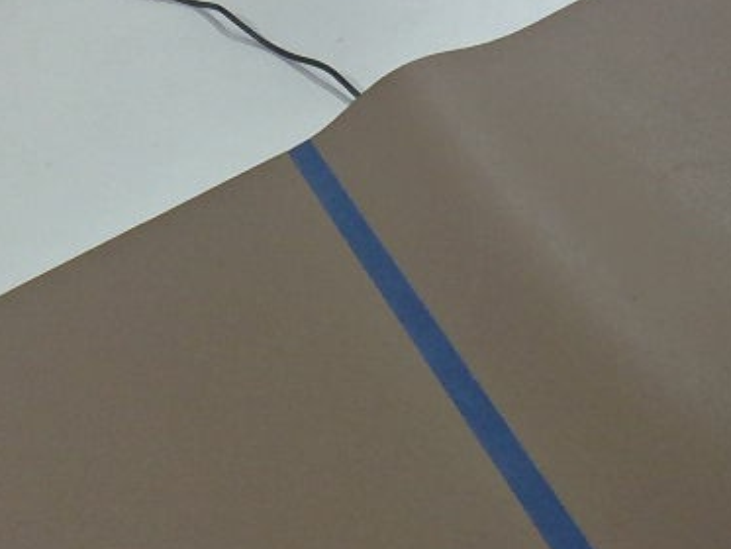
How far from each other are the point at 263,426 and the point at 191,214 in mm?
99

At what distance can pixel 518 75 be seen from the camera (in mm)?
360

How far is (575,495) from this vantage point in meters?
0.260

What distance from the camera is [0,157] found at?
1.823 ft

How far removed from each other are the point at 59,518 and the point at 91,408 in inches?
1.49

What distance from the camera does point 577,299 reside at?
0.297 meters

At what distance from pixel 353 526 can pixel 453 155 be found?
14.5 centimetres

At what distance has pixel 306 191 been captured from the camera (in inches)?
13.79

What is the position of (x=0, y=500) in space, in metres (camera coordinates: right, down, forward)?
(-0.116, 0.073, 0.304)

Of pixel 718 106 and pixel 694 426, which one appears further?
pixel 718 106

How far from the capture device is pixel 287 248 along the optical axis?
1.105 ft

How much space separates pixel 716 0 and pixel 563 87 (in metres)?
0.076

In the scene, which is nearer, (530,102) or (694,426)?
(694,426)

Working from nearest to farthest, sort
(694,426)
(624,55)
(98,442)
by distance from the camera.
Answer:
1. (694,426)
2. (98,442)
3. (624,55)

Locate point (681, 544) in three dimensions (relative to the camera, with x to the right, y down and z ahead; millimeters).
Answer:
(88, 75, 245)

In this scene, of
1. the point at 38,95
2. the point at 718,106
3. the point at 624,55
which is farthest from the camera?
the point at 38,95

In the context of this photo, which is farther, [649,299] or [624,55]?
[624,55]

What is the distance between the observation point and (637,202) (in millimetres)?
314

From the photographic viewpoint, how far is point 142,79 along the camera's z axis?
1.879ft

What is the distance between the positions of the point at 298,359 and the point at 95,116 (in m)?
0.311

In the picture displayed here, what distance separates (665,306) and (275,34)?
0.358 meters

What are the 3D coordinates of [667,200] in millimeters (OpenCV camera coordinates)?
(106, -26, 312)

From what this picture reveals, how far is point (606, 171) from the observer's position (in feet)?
1.067
